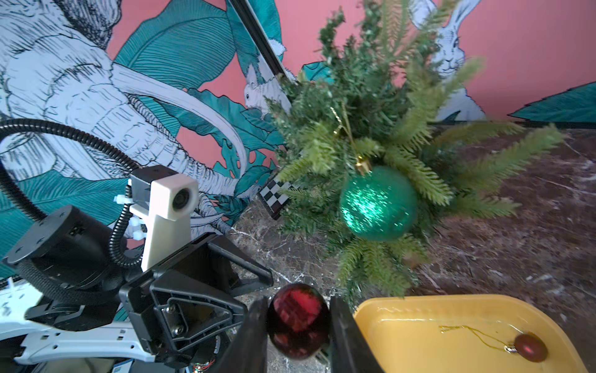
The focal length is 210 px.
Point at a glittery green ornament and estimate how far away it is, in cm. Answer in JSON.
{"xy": [377, 200], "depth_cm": 14.4}
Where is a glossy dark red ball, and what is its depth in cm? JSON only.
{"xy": [299, 317], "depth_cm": 8.2}
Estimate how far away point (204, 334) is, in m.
0.161
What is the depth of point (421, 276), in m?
0.380
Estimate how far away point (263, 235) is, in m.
0.652
